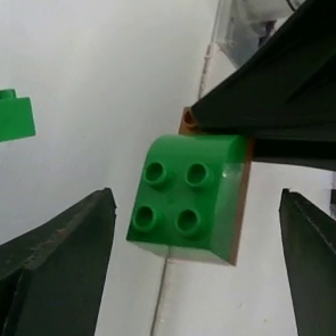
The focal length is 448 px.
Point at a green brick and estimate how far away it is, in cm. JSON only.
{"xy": [182, 197], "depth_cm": 14.8}
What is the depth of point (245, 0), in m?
0.482
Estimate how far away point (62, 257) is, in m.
0.101
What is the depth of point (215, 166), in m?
0.150
